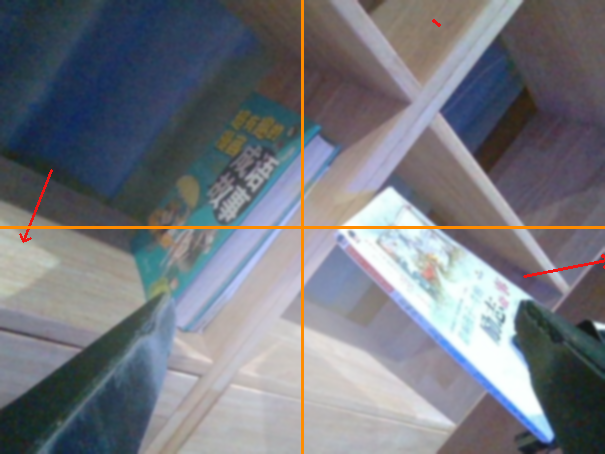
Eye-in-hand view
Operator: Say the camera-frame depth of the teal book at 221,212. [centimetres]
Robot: Looks like 44.2 centimeters.
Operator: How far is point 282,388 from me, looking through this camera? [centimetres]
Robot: That's 50.5 centimeters.
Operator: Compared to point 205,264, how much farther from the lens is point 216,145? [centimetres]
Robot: Depth difference is 10.5 centimeters.
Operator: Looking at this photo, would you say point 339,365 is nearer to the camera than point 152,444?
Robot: No.
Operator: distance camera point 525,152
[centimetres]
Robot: The camera is 94.3 centimeters from point 525,152.
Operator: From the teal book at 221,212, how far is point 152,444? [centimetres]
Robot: Looks like 24.7 centimeters.
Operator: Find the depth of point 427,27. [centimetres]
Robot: Maybe 42.5 centimeters.
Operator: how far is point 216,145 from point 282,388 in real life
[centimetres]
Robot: About 30.1 centimeters.
